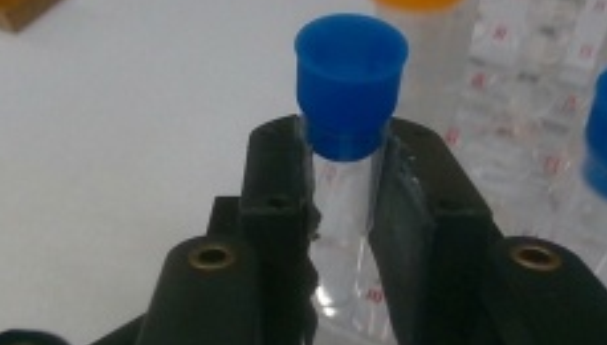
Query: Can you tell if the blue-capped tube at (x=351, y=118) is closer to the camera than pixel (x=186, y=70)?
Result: yes
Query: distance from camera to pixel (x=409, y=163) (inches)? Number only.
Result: 3
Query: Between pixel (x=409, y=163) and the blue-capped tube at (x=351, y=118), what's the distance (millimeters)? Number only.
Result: 17
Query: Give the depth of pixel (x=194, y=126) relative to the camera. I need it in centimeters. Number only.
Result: 25
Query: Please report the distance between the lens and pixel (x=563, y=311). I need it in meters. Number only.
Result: 0.06
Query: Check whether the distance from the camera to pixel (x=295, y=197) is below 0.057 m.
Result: no
